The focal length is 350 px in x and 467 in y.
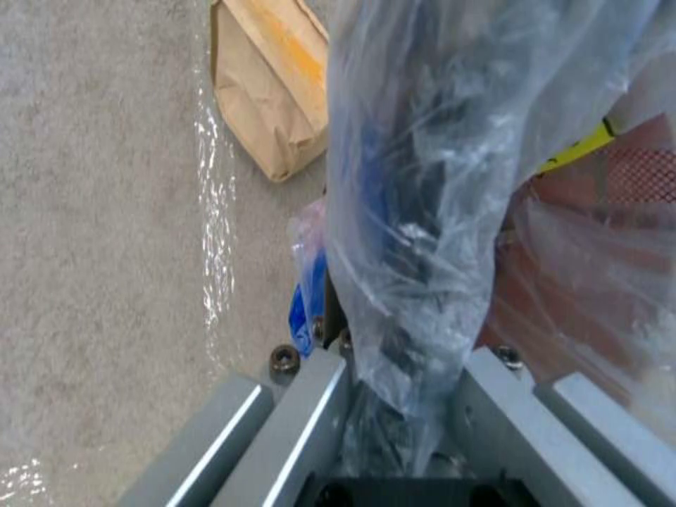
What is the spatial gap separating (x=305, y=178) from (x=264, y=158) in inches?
2.12

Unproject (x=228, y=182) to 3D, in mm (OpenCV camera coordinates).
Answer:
(-128, -62, 403)

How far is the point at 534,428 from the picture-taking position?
0.07 metres

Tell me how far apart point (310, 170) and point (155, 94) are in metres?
0.18

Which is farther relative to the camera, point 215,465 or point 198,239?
point 198,239

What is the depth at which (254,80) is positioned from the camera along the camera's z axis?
34.9 centimetres

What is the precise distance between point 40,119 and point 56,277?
0.13 m

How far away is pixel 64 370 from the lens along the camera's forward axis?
0.38 metres

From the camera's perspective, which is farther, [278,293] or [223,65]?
[278,293]

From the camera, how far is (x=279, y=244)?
0.42m

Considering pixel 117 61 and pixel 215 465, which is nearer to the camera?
pixel 215 465

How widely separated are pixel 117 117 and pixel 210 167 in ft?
0.34

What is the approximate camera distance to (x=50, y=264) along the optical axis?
36.9 cm

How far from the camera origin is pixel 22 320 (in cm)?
36.6

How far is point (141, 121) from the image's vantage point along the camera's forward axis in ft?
1.26

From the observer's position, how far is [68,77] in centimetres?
36.8

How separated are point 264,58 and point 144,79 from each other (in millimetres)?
153

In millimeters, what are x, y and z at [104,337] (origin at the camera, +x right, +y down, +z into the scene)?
(-260, 71, 381)

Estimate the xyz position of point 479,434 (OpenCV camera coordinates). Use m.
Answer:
(0.034, 0.033, 0.084)

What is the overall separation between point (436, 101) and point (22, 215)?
1.502 feet

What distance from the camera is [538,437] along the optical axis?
6.8 cm
